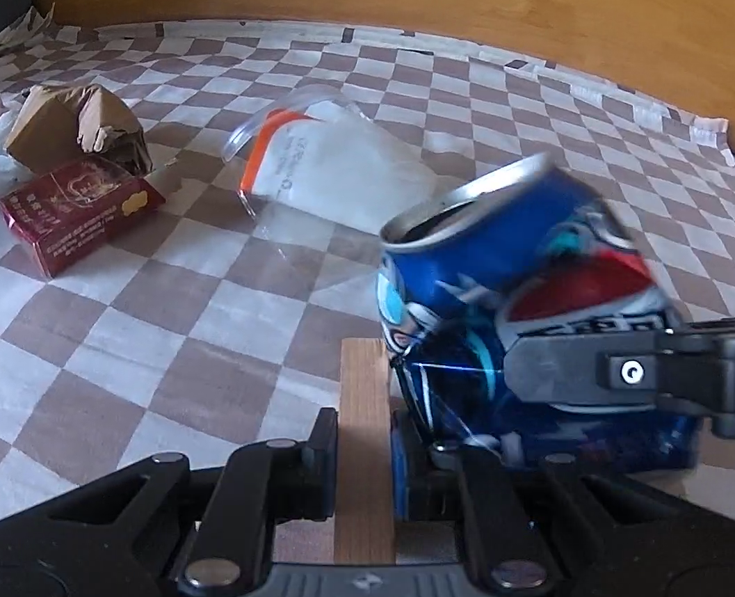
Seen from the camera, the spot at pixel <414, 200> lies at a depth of 11 inches.
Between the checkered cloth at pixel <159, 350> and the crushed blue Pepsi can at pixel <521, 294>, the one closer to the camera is the crushed blue Pepsi can.
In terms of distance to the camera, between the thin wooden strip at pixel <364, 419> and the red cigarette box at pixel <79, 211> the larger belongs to the red cigarette box.
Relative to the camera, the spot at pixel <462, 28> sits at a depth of 21 inches.
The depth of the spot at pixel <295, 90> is 17 inches.
